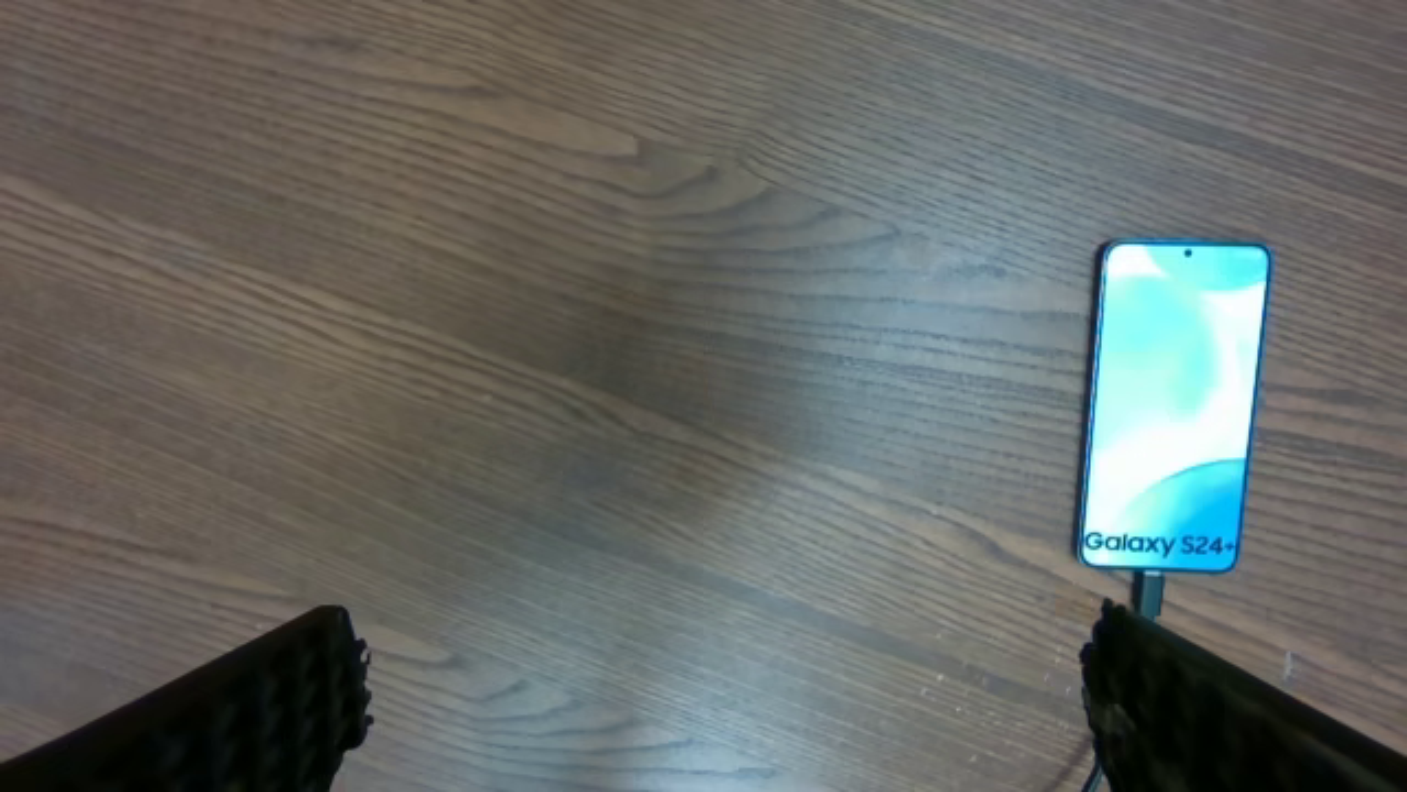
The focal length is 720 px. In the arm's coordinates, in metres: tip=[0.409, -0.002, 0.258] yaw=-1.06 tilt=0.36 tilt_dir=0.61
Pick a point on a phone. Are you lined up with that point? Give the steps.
Phone: pixel (1183, 289)
Going straight down, the gripper lands at: (722, 414)
Error right in the image ~ 0.214 m
Error up in the image ~ 0.062 m
Image right, in the arm's axes = (cos(yaw), sin(yaw)) = (cos(-1.06), sin(-1.06)) = (0.489, -0.872)
Image up, in the arm's axes = (-sin(yaw), cos(yaw)) = (0.872, 0.489)
Move = error right * image right + error up * image up = 0.214 * (0.489, -0.872) + 0.062 * (0.872, 0.489) = (0.159, -0.156) m
Target = tip + move = (0.409, -0.002) + (0.159, -0.156) = (0.568, -0.158) m
Distance to move = sqrt(0.159**2 + (-0.156)**2) = 0.223 m
Lined up (within 0.02 m)? 0.223 >= 0.02, so no
